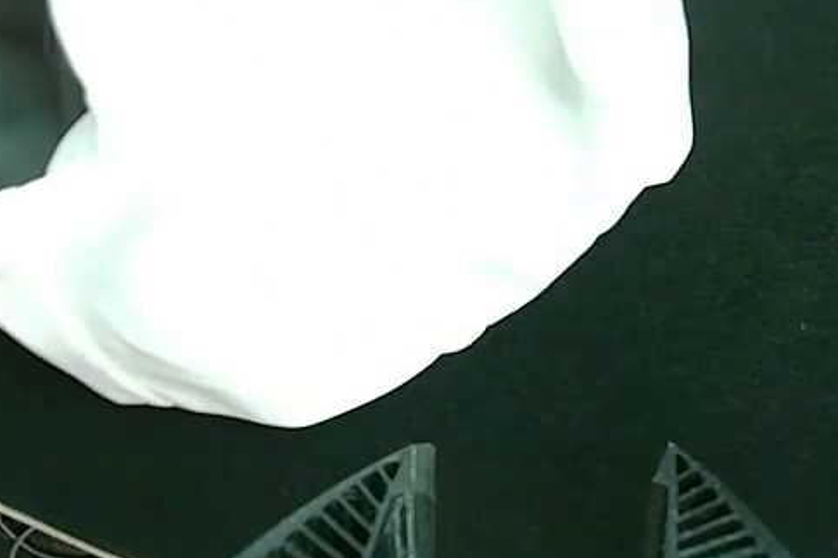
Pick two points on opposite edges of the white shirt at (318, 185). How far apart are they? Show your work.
Physical size ~ 15.7 cm
Endpoints: (25, 185), (652, 185)
Size in the image = 652 - 25 = 627 px
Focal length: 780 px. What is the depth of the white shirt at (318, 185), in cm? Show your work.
Depth = focal length * physical size / size in the image = 780 * 15.7 / 627 = 19.5 cm
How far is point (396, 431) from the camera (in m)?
0.257
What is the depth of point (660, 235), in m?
0.223
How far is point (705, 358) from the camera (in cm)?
23.9
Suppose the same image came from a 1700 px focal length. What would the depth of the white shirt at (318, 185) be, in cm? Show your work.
Depth = focal length * physical size / size in the image = 1700 * 15.7 / 627 = 42.6 cm
